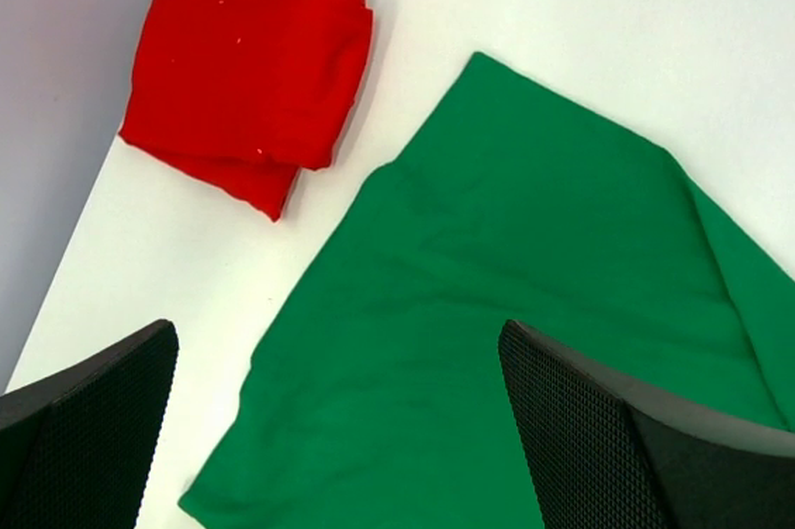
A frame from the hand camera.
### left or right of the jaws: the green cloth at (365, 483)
Right

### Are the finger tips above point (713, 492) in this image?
Yes

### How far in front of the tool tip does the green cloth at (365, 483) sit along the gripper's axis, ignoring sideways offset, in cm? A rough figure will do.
7 cm

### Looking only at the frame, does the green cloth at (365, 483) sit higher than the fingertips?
No

